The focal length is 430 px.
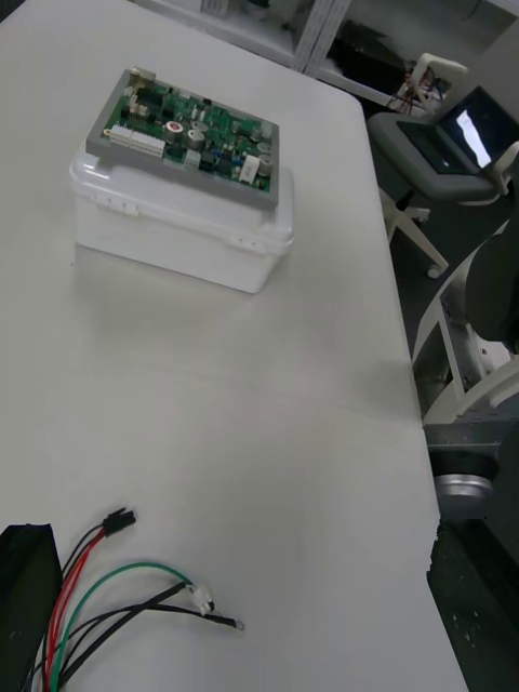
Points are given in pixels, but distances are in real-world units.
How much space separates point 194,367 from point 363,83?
8.756ft

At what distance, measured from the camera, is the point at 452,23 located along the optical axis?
2.468 m

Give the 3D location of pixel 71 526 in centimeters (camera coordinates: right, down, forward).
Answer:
(-15.1, 14.9, 34.5)

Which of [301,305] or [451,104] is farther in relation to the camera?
[451,104]

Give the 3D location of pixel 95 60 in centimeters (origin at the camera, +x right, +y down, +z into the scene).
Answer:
(-28.3, -50.4, 74.2)

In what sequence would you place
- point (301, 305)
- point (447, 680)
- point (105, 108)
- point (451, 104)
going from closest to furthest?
point (447, 680) < point (105, 108) < point (301, 305) < point (451, 104)

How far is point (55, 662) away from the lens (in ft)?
0.968

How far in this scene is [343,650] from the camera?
0.364 m

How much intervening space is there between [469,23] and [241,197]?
2.972 m

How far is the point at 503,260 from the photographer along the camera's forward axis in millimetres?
383

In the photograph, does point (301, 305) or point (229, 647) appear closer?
point (229, 647)

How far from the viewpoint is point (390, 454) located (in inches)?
19.50

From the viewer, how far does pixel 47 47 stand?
0.713 metres

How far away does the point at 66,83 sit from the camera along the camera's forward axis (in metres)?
0.675

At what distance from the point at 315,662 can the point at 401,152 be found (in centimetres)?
159.7

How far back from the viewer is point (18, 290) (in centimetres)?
44.5

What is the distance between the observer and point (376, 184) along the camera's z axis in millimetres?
850

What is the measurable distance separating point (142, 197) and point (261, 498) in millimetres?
325

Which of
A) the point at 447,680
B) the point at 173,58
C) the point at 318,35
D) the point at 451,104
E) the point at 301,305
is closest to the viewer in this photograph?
the point at 447,680

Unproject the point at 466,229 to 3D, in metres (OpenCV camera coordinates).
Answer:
(1.099, -0.599, 2.199)

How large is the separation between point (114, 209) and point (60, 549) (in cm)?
32.3

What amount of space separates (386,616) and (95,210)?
49.7 cm
